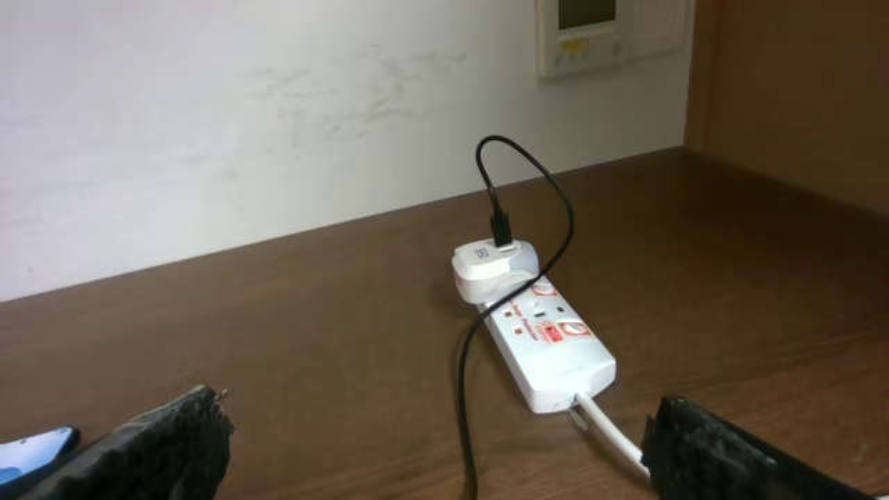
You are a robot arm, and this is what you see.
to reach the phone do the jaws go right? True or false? false
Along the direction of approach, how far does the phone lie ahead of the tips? about 6.2 inches
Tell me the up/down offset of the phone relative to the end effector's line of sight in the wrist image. 7.7 inches down
